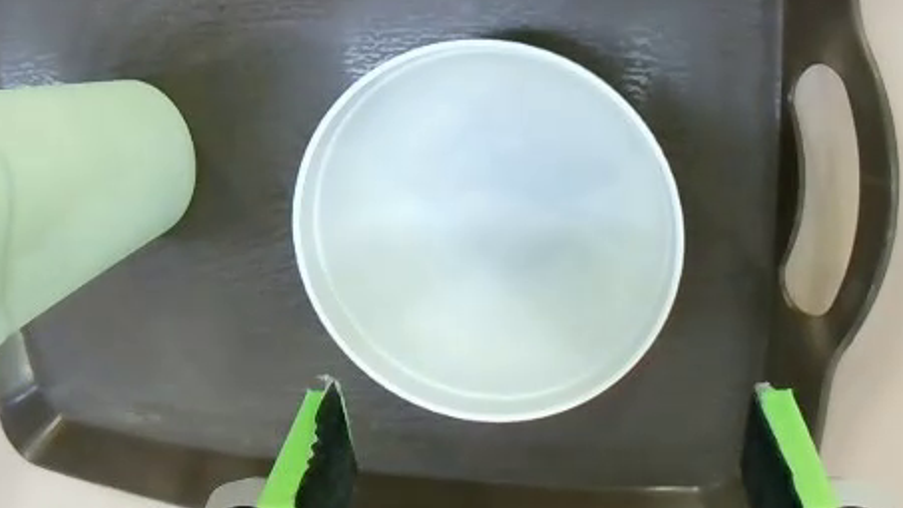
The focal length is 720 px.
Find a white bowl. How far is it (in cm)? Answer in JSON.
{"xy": [491, 228], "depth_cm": 24.8}
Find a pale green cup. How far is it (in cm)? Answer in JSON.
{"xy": [20, 232], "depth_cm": 16.6}
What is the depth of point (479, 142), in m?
0.24
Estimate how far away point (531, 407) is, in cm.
21.8
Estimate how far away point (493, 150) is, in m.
0.24
